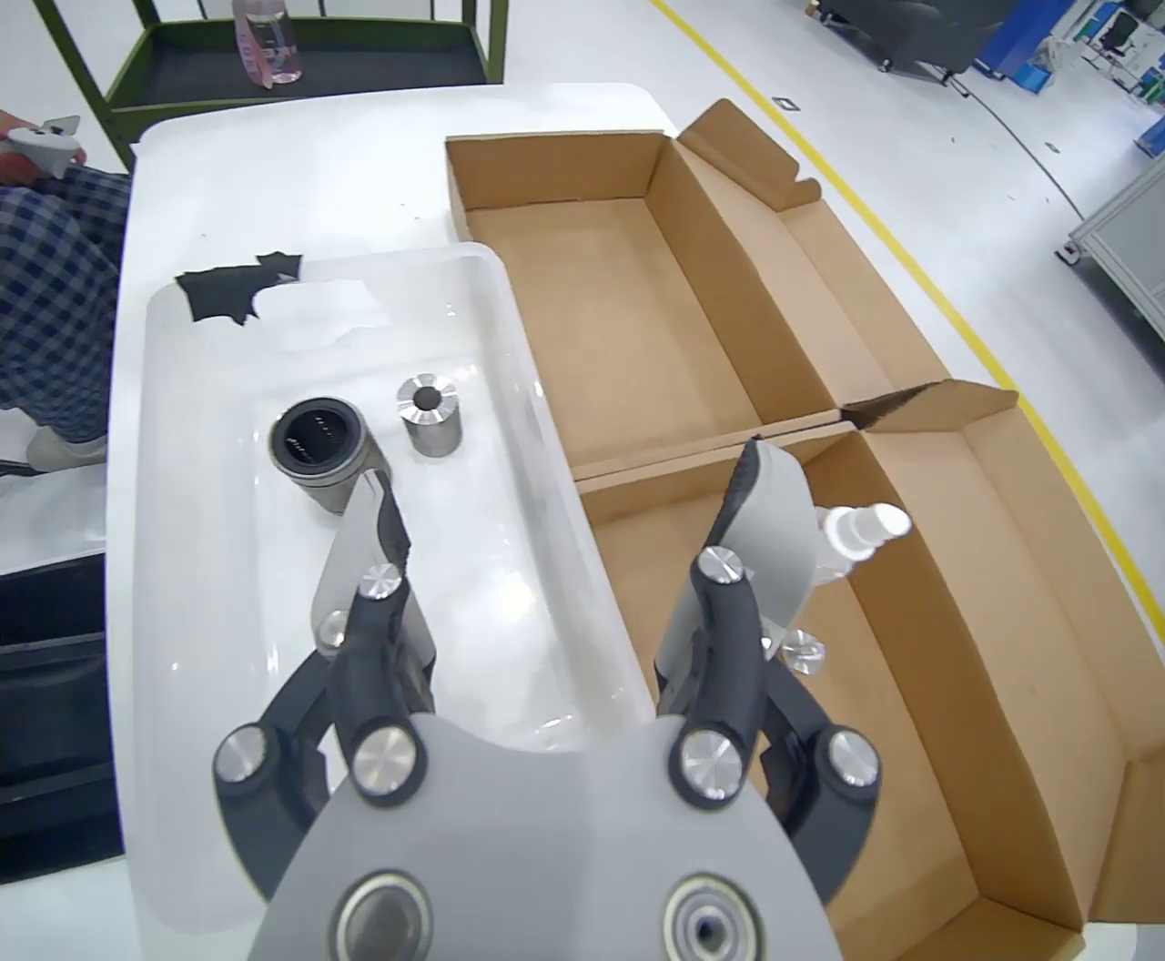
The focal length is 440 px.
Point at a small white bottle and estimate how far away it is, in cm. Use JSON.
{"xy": [851, 531], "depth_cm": 19.2}
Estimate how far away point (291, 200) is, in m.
0.397
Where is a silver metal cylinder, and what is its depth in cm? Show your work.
Pixel: (426, 401)
Opposite edges: (425, 373), (433, 457)
Size in the image = √((433 − 425)² + (457 − 373)²) = 84 px
True size ≈ 5.9 cm
Distance = focal length × true size ÷ size in the image = 440 × 5.9 ÷ 84 = 30.9 cm
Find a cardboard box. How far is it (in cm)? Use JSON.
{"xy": [697, 301], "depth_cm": 40.5}
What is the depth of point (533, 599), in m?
0.284
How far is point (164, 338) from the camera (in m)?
0.228
